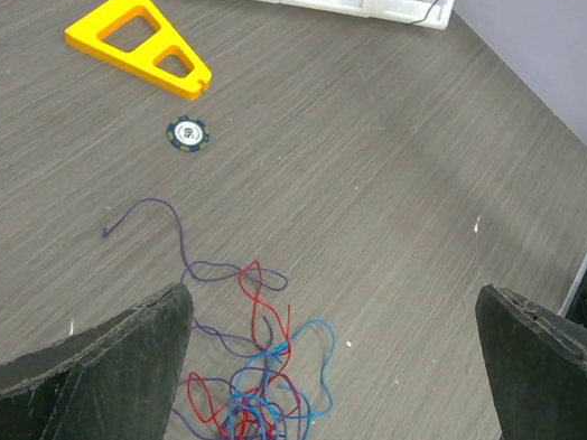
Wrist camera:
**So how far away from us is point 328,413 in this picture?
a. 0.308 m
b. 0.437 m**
b. 0.437 m

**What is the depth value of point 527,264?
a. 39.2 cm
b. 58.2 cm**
b. 58.2 cm

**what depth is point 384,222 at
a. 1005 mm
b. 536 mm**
b. 536 mm

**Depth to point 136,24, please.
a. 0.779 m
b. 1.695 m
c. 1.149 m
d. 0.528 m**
d. 0.528 m

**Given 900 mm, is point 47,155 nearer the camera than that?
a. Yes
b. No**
a. Yes

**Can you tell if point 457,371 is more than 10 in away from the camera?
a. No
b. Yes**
b. Yes

